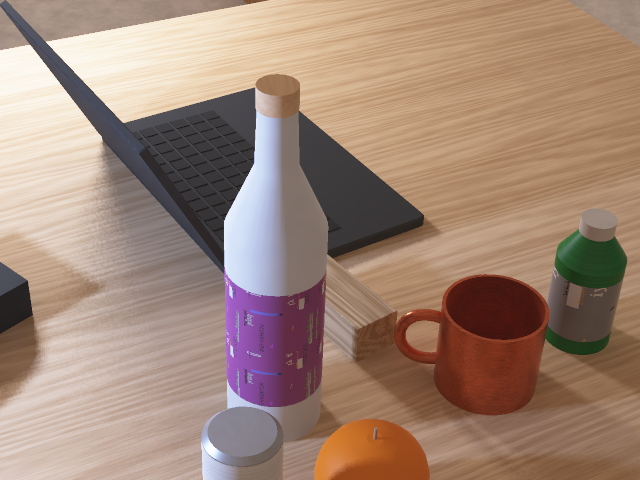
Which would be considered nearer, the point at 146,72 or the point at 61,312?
the point at 61,312

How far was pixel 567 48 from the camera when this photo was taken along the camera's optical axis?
151.1 cm

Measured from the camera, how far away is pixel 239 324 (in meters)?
0.873

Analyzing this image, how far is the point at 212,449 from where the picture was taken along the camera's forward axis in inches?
29.33

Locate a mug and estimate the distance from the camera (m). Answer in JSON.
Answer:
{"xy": [479, 360], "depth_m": 0.934}

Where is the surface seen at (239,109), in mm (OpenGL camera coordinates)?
(-91, 148, -1334)

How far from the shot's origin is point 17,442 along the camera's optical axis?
0.925m

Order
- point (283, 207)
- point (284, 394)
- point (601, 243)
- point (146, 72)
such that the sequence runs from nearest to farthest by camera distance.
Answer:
point (283, 207) → point (284, 394) → point (601, 243) → point (146, 72)

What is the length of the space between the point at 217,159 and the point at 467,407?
42.6cm

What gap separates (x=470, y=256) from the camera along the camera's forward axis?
44.96 inches

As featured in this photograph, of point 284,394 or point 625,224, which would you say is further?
point 625,224

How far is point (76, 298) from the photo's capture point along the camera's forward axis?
1.071 m

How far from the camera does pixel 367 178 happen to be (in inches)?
48.28

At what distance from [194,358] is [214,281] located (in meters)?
0.108

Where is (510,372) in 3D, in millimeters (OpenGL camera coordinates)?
(152, -106, -940)

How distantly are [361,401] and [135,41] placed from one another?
696 millimetres

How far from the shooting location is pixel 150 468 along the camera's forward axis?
907 millimetres

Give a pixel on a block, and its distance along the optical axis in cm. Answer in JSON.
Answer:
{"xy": [356, 314], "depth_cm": 100.6}

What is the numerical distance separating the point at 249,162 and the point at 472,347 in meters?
0.405
